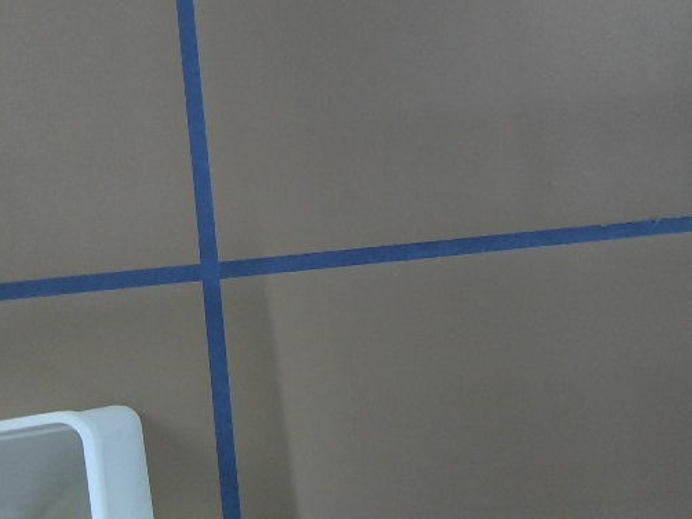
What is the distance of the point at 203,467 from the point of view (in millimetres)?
353

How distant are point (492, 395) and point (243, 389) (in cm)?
14.1

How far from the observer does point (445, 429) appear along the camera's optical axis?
36.1 cm

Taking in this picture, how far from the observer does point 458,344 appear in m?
0.366

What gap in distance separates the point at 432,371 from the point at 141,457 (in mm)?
164

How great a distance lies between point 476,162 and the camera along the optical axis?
0.376 m

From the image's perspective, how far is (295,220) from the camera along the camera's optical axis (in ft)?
1.209

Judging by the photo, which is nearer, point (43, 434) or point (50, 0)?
point (43, 434)

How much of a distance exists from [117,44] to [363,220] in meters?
0.173

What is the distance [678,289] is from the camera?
0.375 meters

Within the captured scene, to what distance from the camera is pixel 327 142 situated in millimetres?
373

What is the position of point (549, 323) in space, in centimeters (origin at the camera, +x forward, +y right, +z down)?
(36.9, 11.8, 3.7)

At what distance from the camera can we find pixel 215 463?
35.4cm

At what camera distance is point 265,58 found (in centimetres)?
37.6

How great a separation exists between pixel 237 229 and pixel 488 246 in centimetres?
14.5

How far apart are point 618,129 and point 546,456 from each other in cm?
19.7

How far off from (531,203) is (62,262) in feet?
0.883

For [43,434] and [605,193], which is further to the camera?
[605,193]

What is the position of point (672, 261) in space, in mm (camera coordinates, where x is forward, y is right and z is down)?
(376, 193, 1)

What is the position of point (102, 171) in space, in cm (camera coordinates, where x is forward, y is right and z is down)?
(36.6, -13.7, -4.9)
